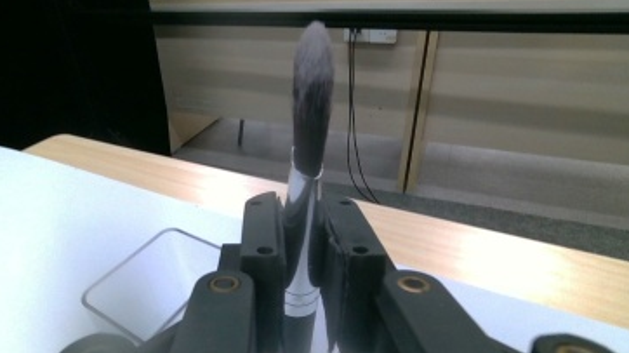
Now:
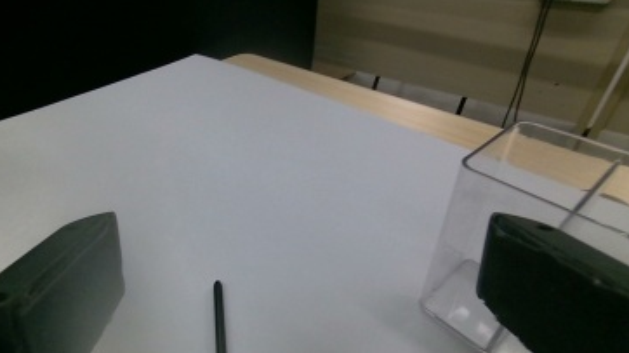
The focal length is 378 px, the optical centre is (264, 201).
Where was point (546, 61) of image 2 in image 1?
[367, 91]
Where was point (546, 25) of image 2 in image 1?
[356, 62]
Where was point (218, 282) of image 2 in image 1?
out of view
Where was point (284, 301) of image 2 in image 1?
out of view
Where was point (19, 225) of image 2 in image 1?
out of view
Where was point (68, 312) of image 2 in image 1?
on the gripper
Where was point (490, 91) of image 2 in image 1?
[332, 120]
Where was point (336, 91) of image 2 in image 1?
[138, 166]
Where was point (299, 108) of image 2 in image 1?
[86, 198]
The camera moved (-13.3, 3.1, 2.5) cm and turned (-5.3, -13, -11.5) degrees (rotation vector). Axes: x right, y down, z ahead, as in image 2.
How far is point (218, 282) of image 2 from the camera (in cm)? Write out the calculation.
Match in image 1: out of view, so can't triangulate
Depth ≈ 23.9 cm
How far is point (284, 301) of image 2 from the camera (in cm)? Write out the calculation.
Match in image 1: out of view, so can't triangulate
Depth ≈ 23.1 cm
